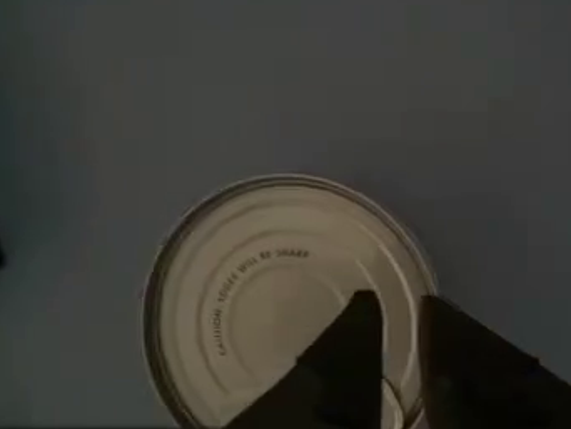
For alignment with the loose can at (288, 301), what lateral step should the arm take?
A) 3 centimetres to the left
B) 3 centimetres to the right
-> A
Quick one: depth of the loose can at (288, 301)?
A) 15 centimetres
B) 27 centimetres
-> A
